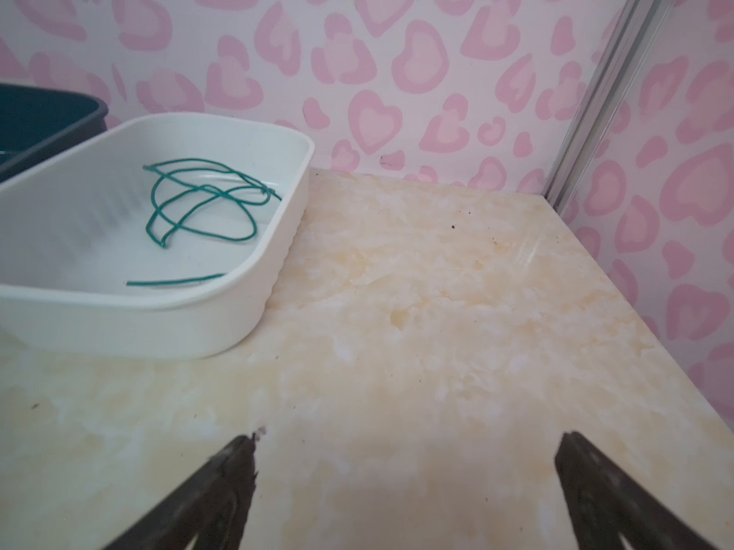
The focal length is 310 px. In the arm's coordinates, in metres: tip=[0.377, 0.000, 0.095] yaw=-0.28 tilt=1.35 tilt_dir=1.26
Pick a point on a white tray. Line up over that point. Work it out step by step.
White tray: at (61, 243)
Spot straight below the gripper: (379, 535)
Offset right in the picture ≈ -0.234 m
Offset up in the picture ≈ 0.143 m
Picture right, in the arm's axes = (cos(yaw), sin(yaw)) = (cos(-0.28), sin(-0.28)) = (0.961, -0.276)
Picture up, in the arm's axes = (-sin(yaw), cos(yaw)) = (0.276, 0.961)
Move = offset right × picture right + offset up × picture up = -0.234 × (0.961, -0.276) + 0.143 × (0.276, 0.961) = (-0.185, 0.202) m
Goal = tip + move = (0.377, 0.000) + (-0.185, 0.202) = (0.192, 0.202) m
Distance to move = √((-0.185)² + 0.202²) = 0.274 m
Lined up already (within 0.02 m)? 0.274 ≥ 0.02, so no
